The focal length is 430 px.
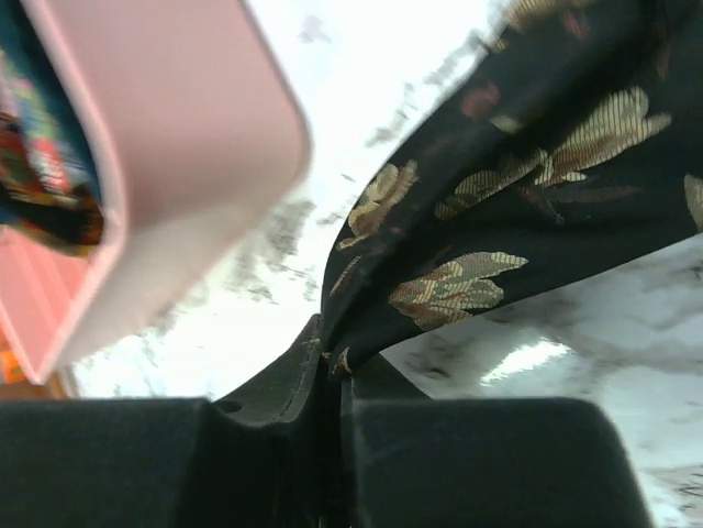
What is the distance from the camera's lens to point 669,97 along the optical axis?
0.097 metres

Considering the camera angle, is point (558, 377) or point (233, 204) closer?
point (558, 377)

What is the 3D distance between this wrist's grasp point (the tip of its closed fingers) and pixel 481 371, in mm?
56

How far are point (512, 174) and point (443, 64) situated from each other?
0.042m

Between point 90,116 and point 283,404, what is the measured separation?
95 mm

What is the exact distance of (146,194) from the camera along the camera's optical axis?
0.124m

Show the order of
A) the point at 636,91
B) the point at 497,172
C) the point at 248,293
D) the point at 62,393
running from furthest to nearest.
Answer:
the point at 62,393 → the point at 248,293 → the point at 497,172 → the point at 636,91

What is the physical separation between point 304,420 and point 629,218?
94 mm

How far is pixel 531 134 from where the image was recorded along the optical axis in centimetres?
11.4

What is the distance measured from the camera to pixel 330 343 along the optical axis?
11.5 cm

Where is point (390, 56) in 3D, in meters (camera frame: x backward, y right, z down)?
(-0.143, 0.012, -0.070)

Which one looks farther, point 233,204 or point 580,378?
point 233,204

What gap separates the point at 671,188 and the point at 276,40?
0.149m

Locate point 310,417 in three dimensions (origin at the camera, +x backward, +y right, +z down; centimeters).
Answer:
(-7.9, -0.8, 2.8)

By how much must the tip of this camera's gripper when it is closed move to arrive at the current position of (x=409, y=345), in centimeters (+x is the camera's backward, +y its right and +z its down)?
(-2.8, 2.8, 1.3)

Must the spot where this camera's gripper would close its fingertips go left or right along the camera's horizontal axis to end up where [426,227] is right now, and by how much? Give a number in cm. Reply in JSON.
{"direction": "right", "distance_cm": 2.7}

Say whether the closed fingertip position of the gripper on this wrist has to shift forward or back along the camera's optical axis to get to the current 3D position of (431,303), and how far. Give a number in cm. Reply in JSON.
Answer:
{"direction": "back", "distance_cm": 2.8}

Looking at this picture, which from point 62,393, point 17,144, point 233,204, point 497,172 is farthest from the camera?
point 62,393

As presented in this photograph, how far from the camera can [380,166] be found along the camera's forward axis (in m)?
0.147

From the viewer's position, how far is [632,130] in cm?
10.3

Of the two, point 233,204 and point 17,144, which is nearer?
point 233,204

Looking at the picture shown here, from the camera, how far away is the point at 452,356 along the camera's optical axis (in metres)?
0.164

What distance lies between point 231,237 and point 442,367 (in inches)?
4.73

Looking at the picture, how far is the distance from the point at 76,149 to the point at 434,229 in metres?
0.139

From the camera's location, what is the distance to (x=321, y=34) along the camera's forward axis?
0.159 m

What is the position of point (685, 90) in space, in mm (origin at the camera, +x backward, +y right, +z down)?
(-95, 74, -39)

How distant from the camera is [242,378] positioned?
0.923ft
